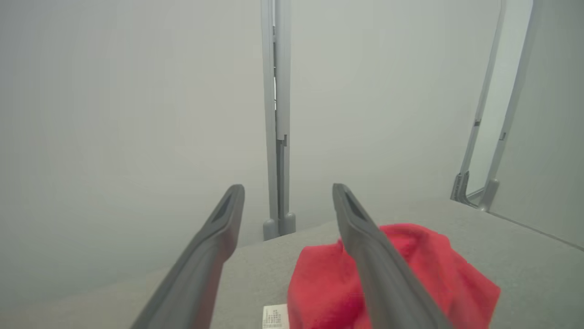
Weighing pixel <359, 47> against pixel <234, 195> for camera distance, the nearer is pixel <234, 195>.
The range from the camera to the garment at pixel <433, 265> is 163mm.
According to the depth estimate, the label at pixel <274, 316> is 260mm from the camera.
